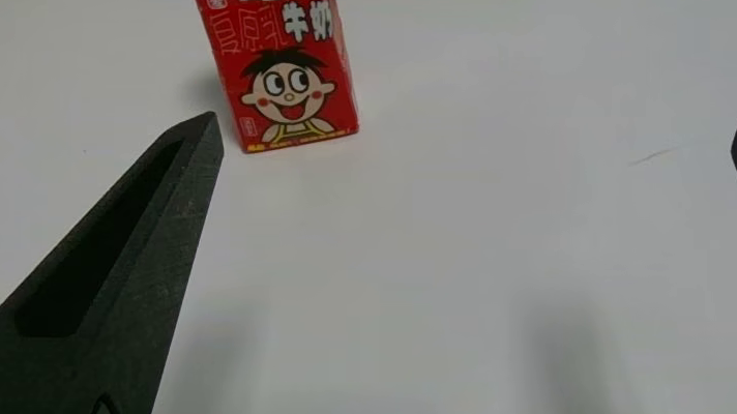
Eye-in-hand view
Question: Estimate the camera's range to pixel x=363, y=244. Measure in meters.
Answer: 0.247 meters

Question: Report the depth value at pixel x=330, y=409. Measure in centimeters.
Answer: 20.7 centimeters

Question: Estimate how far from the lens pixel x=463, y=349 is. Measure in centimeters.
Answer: 21.5 centimeters

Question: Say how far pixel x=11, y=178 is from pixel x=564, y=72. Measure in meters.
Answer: 0.243 meters

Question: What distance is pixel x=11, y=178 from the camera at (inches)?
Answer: 11.4 inches

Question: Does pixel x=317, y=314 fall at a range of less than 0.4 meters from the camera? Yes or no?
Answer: yes

